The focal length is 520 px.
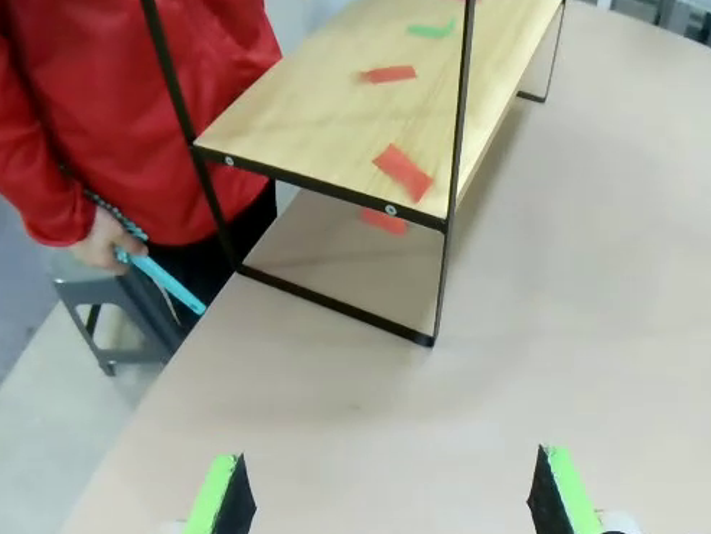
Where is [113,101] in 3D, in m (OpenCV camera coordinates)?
(-0.261, -0.182, 0.508)

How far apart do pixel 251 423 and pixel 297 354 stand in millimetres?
73

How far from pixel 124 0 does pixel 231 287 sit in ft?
1.017

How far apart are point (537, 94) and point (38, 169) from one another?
630 millimetres

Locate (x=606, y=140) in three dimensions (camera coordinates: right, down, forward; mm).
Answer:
(313, -164, 595)

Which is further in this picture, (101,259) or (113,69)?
(101,259)

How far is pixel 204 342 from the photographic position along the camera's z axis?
45.8 cm

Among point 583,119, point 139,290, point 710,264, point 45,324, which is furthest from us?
point 45,324

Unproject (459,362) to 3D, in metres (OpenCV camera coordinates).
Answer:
(0.087, 0.080, 0.429)

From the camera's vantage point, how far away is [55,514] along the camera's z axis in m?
1.185

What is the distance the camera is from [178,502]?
0.368 m

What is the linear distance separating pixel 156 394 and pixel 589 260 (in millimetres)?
427

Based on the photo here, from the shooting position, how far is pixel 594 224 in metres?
0.513

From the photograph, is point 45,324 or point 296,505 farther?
point 45,324

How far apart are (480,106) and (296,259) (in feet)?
0.755

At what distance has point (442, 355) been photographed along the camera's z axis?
1.423 feet

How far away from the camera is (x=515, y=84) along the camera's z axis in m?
0.397

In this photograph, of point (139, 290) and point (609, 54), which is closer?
point (609, 54)

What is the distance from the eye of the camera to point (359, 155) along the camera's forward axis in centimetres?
35.1

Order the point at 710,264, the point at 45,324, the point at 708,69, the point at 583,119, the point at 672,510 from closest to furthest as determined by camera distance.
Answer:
the point at 672,510, the point at 710,264, the point at 583,119, the point at 708,69, the point at 45,324

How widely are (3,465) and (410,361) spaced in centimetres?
150.0

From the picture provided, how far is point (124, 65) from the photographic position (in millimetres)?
484

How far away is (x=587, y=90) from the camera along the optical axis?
26.14 inches
